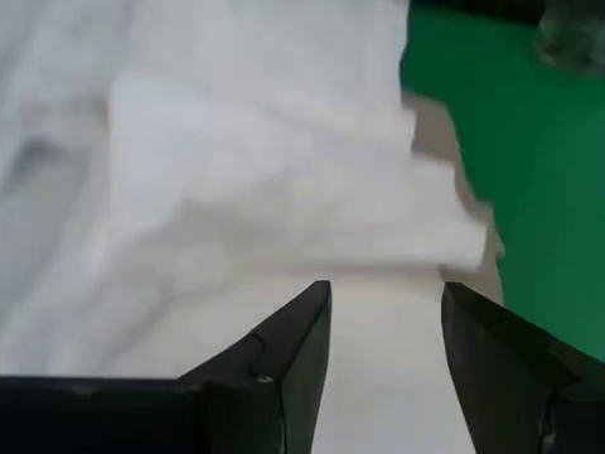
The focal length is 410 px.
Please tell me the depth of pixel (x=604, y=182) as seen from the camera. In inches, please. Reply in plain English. The camera depth at pixel (x=604, y=182) is 11.6 in.
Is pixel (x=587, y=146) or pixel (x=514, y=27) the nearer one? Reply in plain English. The nearer to the camera, of pixel (x=587, y=146) and pixel (x=514, y=27), is pixel (x=587, y=146).
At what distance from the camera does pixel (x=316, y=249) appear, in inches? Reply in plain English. From the look of it, pixel (x=316, y=249) is 9.1 in from the camera.
